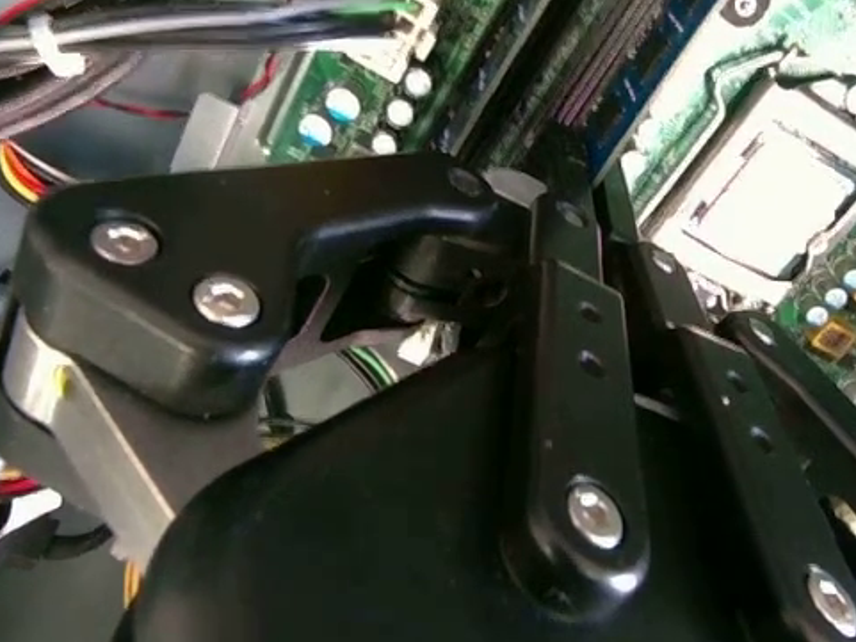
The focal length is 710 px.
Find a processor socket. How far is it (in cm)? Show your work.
Location: (792, 171)
Opposite edges: (705, 276), (841, 114)
Apparent size = √((841 - 705)² + (276 - 114)²) = 212 px
Actual size ≈ 5.4 cm
Distance = focal length · actual size / apparent size = 710 · 5.4 / 212 = 18.1 cm
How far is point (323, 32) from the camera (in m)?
0.12
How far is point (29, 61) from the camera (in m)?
0.11
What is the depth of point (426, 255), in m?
0.11
